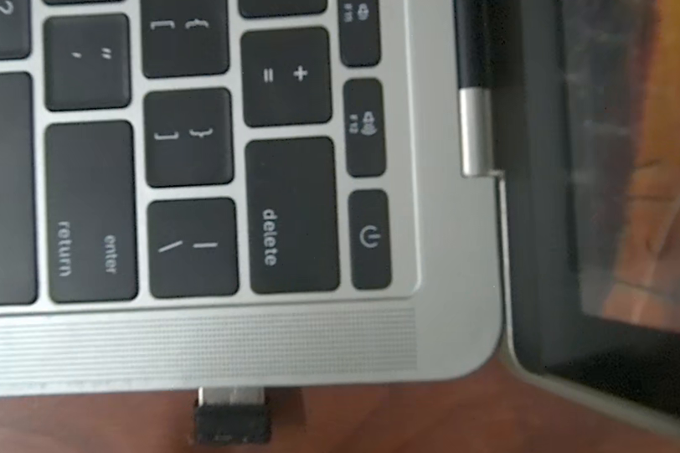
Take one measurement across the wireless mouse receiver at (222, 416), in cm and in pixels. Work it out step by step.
True size ≈ 1.5 cm
Endpoints: (194, 416), (270, 416)
Size in the image = 270 - 194 = 76 px
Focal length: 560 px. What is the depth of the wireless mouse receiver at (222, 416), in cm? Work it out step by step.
Distance from the camera = focal length × true size / size in the image = 560 × 1.5 / 76 = 11.1 cm
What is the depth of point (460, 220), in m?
0.11
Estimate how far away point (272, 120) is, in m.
0.11
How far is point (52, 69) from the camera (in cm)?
10.7
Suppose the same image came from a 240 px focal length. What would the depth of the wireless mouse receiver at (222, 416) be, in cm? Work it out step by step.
Distance from the camera = focal length × true size / size in the image = 240 × 1.5 / 76 = 4.7 cm
